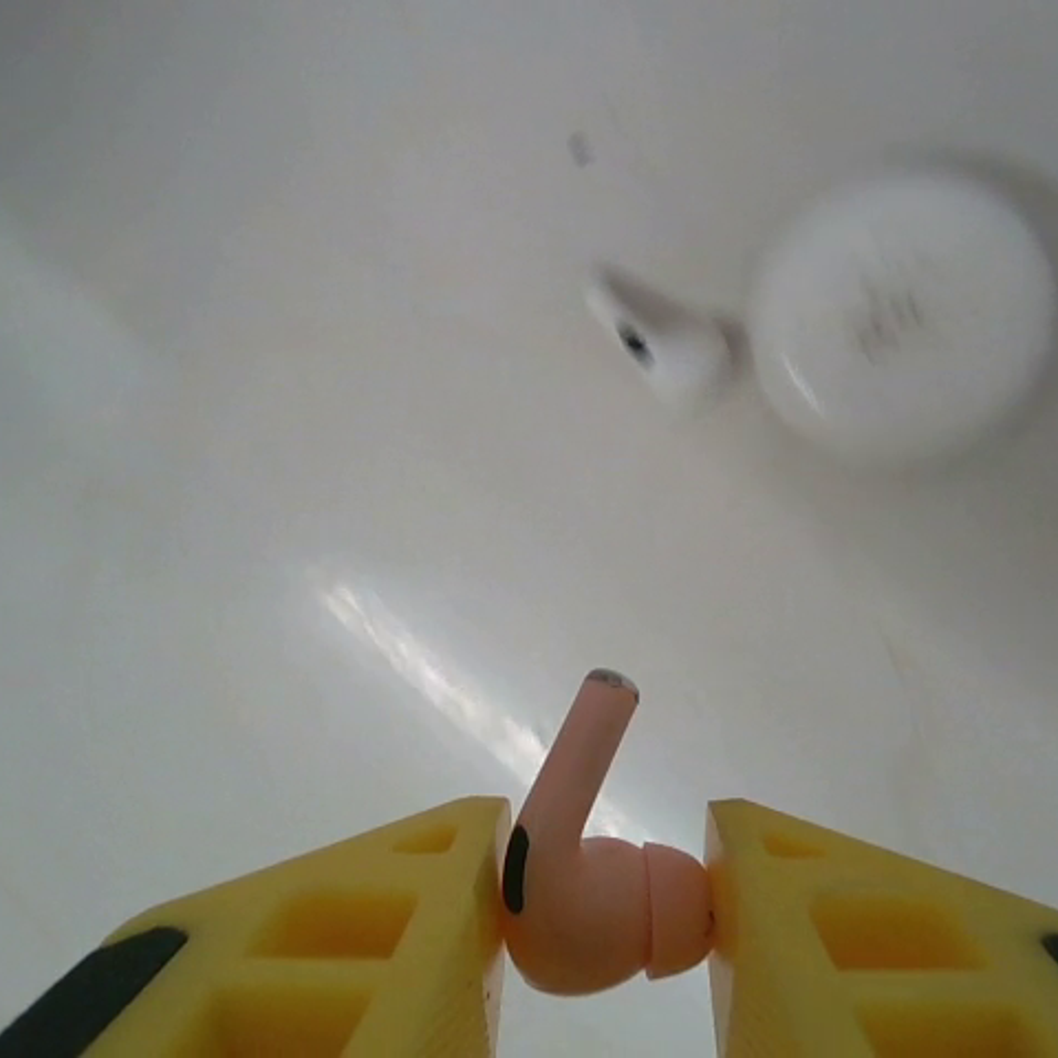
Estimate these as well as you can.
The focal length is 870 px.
Would a coin placed midway between the rounded pink earbud at 605,909 and the white disc be on the right of the white disc in the photo? Format: JSON
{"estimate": "no"}
Which side of the white disc do I nudge, right or left, so it ends up farther from the middle of the image? Format: JSON
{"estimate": "left"}
With focus locked on the white disc, does the rounded pink earbud at 605,909 sit behind the focus or in front of the focus? Format: JSON
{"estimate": "in front of the focus"}
To crop the rounded pink earbud at 605,909 out of the photo while keeping the white disc, which edge should you trim from: top or bottom? Format: JSON
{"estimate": "bottom"}
Would the white disc need a longer hook than the rounded pink earbud at 605,909 to pull it in to the camera? Format: JSON
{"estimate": "yes"}
